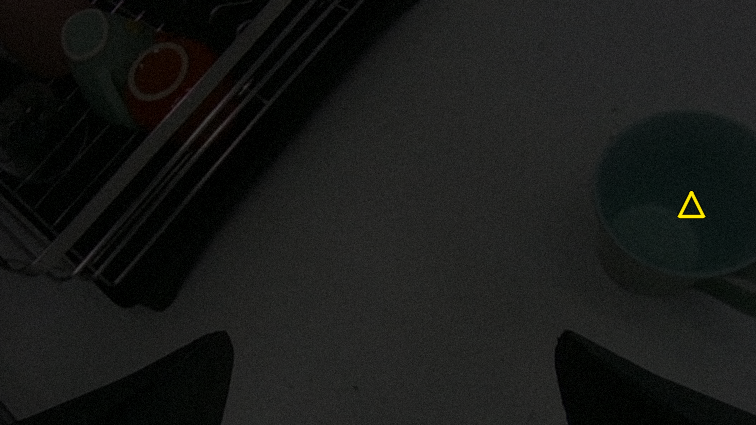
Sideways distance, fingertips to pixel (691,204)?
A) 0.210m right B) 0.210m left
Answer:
A)
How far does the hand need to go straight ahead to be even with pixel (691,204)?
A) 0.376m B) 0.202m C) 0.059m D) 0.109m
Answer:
B)
